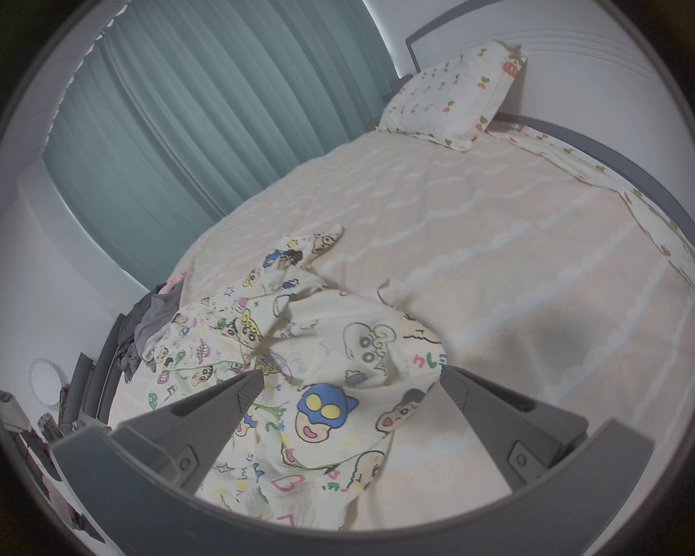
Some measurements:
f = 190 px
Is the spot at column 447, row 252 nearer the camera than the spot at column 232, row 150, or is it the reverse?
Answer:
spot at column 447, row 252
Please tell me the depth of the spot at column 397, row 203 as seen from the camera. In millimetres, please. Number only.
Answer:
302
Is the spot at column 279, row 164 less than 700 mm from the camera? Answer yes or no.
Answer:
no
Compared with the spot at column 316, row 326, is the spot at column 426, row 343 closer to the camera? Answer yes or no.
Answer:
yes
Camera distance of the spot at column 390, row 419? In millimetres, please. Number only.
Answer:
111
